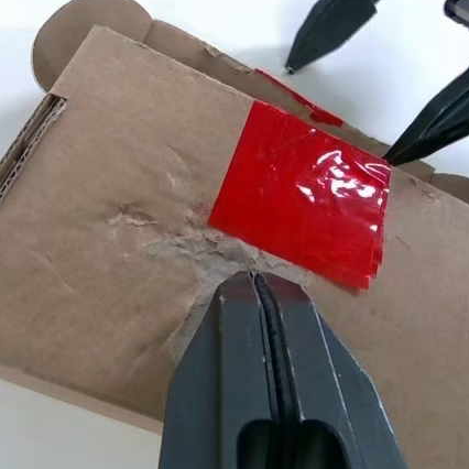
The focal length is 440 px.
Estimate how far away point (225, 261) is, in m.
0.109
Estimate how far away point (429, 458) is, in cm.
10.5
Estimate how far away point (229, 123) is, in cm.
12.2
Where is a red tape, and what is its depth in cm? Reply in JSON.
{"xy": [303, 191], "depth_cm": 12.1}
